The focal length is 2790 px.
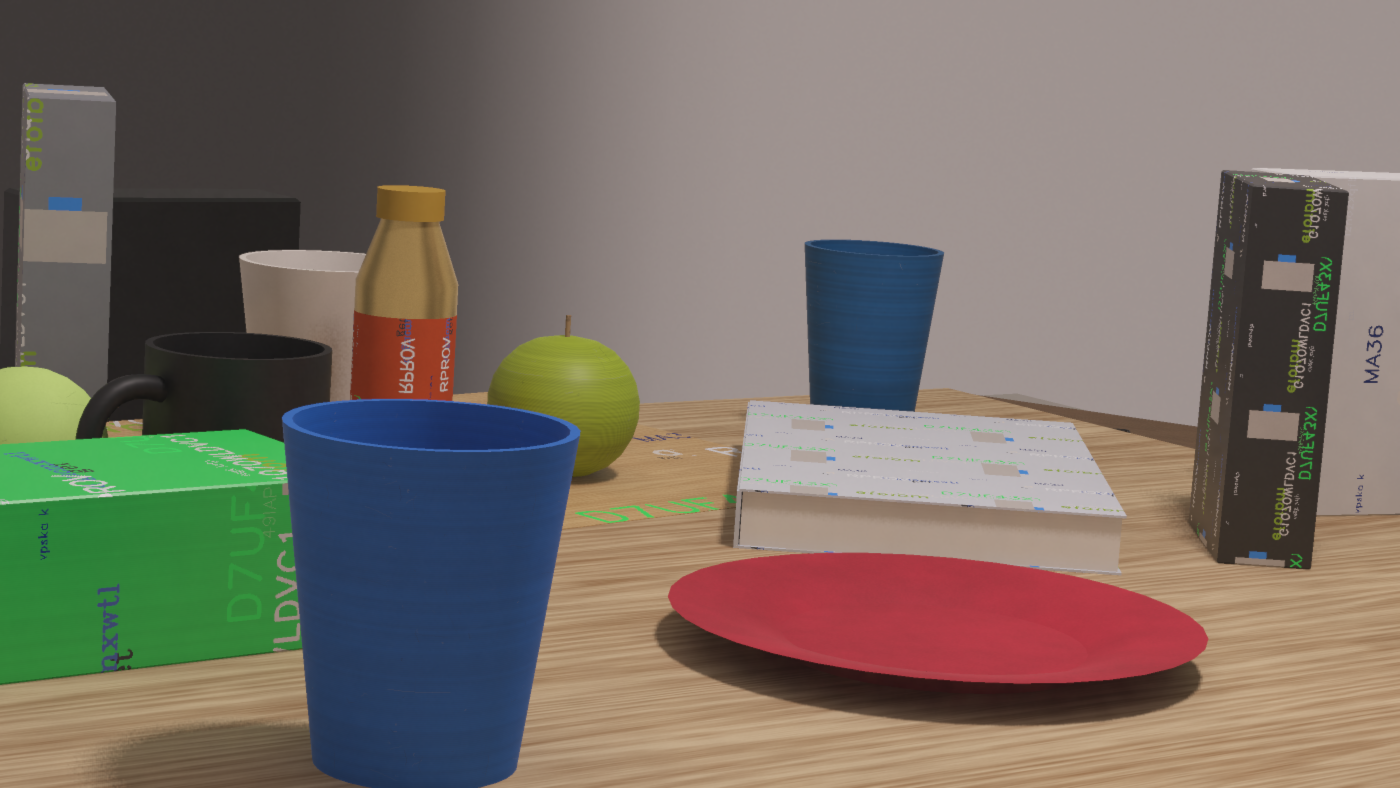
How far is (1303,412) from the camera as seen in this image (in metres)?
1.203

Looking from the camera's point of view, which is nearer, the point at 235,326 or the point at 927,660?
the point at 927,660

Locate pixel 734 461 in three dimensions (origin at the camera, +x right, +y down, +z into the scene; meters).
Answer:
(0.017, 0.033, 1.382)

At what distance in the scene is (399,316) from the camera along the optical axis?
122.1cm

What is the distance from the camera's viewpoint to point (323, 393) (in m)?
1.110

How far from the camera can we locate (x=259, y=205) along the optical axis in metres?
2.998

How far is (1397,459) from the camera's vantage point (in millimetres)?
1350

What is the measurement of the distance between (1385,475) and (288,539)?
0.614m

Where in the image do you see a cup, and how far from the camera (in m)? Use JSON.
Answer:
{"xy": [423, 581], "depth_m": 0.798}

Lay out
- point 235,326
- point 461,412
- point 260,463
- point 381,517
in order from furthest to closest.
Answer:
point 235,326, point 260,463, point 461,412, point 381,517

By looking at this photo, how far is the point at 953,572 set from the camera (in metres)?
1.105

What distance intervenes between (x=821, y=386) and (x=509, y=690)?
0.632 metres

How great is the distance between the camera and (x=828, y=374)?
4.695ft

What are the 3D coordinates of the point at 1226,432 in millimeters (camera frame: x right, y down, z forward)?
(228, 17, 1212)

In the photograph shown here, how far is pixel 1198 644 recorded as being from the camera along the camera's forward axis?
1.000 meters

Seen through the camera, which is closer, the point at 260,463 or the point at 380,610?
the point at 380,610

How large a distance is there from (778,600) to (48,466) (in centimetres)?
27.8

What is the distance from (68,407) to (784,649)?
318 mm

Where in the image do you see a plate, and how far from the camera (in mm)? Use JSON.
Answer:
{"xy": [937, 621], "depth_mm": 1055}
